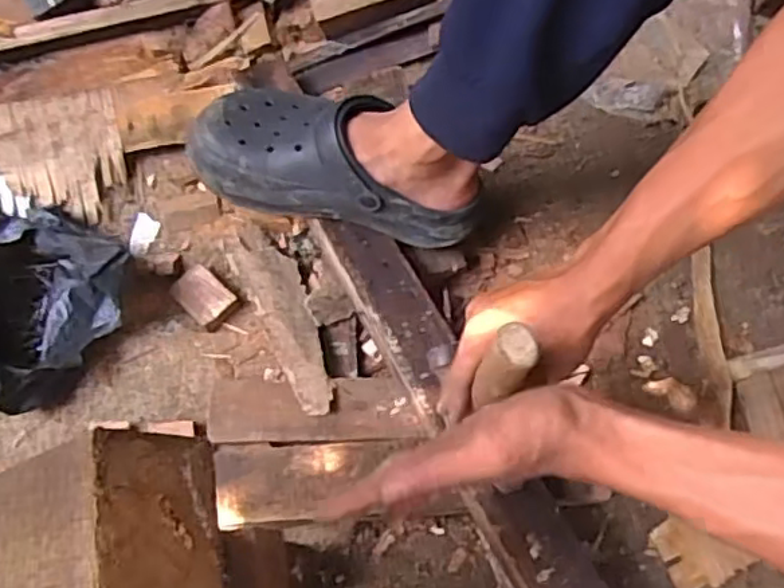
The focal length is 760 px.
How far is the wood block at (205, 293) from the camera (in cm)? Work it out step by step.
Edge pixels: (180, 274), (227, 318)
Actual size ≈ 6.3 cm
Apparent size = √((227 − 180)² + (318 − 274)²) = 64 px
Depth = focal length × actual size ÷ apparent size = 760 × 6.3 ÷ 64 = 74.8 cm
